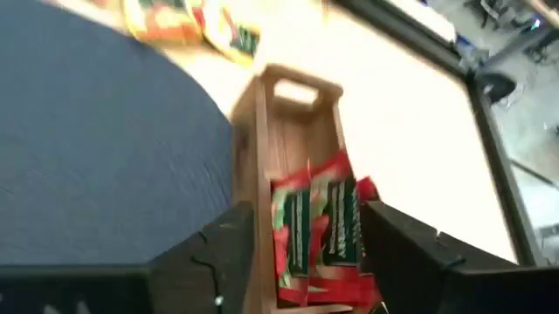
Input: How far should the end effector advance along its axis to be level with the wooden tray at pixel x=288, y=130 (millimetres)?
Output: 147mm
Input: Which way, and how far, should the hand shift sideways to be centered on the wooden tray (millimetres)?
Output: 5mm left
